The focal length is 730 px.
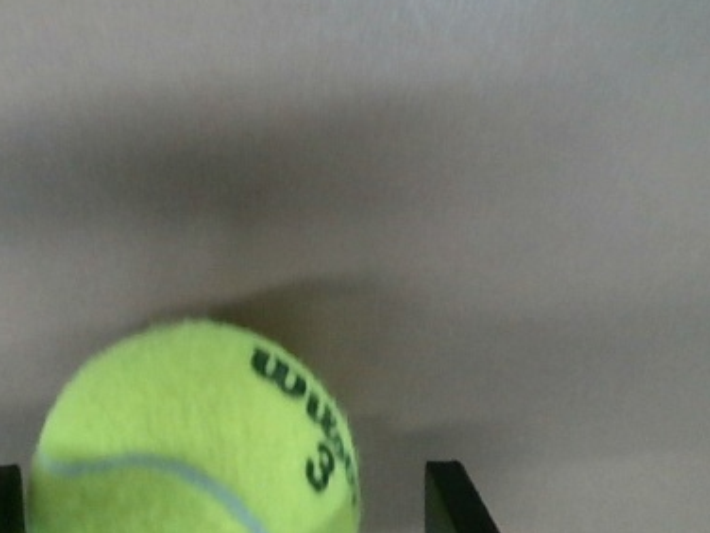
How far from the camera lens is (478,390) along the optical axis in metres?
0.177

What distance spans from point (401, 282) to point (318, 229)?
0.022 meters

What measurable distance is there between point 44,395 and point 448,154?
0.114 meters

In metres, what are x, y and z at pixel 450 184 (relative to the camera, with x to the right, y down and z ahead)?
(0.021, -0.018, 0.162)

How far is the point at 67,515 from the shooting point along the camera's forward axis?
12.5 cm

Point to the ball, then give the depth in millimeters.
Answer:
(197, 492), 123 millimeters

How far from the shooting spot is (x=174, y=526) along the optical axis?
121mm

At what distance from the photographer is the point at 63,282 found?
168mm

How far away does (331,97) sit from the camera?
156 mm

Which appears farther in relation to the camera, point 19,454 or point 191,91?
point 19,454

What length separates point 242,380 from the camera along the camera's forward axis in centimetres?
13.4

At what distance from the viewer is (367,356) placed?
175 millimetres

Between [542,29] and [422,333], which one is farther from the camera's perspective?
[422,333]

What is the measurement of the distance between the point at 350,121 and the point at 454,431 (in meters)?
0.078

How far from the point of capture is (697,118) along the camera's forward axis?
0.159m

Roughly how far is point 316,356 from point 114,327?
1.92 inches

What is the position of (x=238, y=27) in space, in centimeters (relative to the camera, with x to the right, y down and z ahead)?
(-2.5, -5.1, 15.1)

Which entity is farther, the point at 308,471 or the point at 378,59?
the point at 378,59
